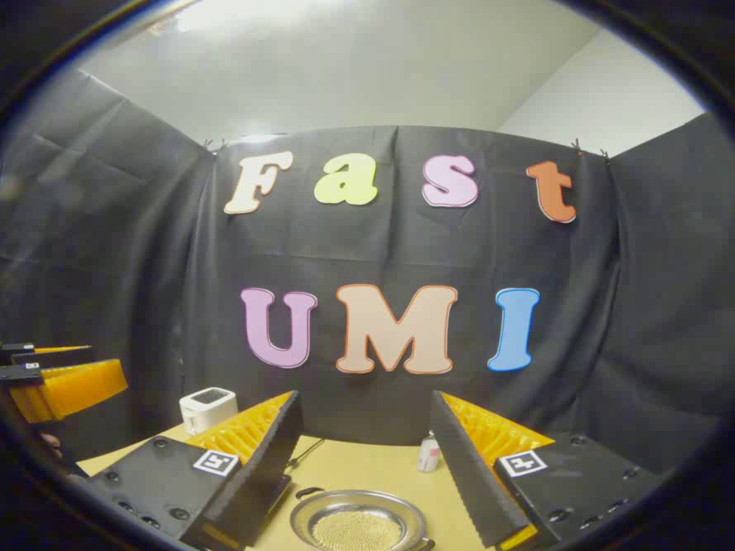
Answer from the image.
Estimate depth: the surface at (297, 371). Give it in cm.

83.5 centimetres

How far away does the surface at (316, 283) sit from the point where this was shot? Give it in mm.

873 millimetres

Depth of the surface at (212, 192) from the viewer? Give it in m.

0.950 metres

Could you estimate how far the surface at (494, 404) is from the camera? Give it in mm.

760 millimetres

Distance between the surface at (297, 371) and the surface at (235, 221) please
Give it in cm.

68.7 centimetres

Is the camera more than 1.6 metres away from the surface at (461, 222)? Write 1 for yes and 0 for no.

0

